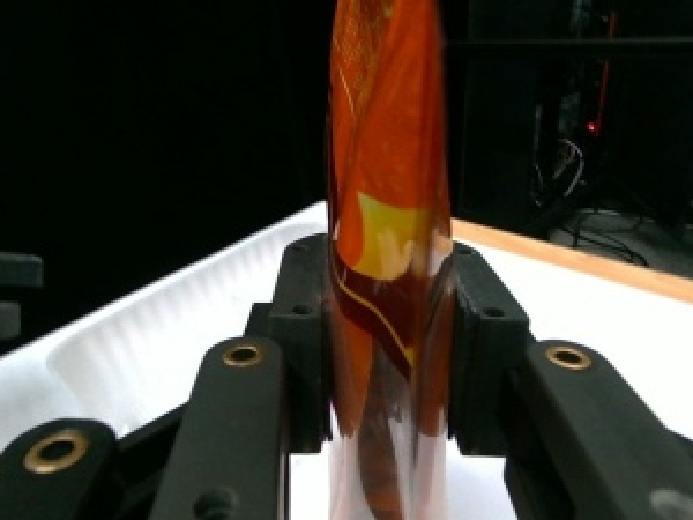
The 3D distance between the spot at <546, 391> and the packet at <389, 213> comes to 1.2 inches.
Looking at the spot at <546, 391> and the spot at <597, 320>, the one further back is the spot at <597, 320>.
Measured from the camera, the spot at <45, 56> sits behind the packet at <389, 213> by 36.3 inches.
The spot at <647, 273> has a depth from the camera of 18.7 inches.
